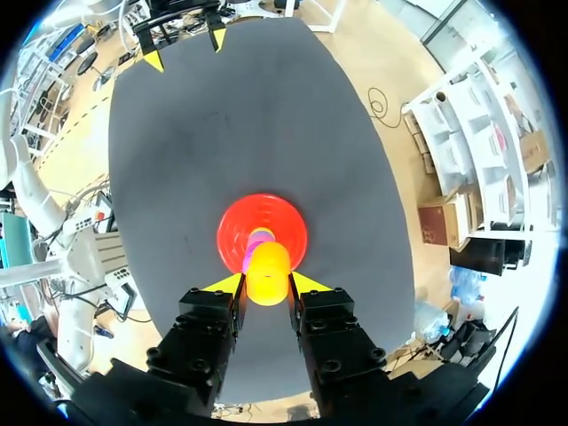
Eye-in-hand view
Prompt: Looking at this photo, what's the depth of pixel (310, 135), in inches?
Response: Its depth is about 14.7 inches.

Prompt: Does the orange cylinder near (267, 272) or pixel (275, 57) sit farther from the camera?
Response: Pixel (275, 57) is deeper.

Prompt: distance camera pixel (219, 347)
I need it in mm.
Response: It's roughly 63 millimetres from the lens.

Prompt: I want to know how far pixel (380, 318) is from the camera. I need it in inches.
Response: About 14.5 inches.

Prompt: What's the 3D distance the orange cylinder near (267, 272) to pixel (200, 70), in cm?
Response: I get 51.0 centimetres.

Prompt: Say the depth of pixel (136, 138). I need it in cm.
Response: 35.8 centimetres from the camera.

